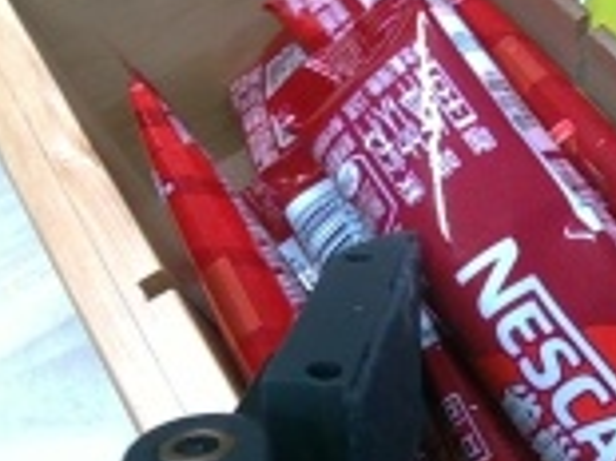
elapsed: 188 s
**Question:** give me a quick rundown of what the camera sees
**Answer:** A light wooden box or drawer holds several shiny red packets, and the big one on the right has white lettering starting with NESCA. A black gripper part reaches in from the bottom of the frame. Outside the box on the left there's a pale surface.

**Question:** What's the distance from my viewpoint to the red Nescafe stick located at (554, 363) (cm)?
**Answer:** 9.2 cm.

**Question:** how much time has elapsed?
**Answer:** 188 s

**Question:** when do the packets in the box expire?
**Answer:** I can't tell the expiry date from this photo.

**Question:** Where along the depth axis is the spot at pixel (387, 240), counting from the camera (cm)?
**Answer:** 9.6 cm.

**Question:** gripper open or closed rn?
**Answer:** Can't say for sure, since only part of the black gripper is in view.

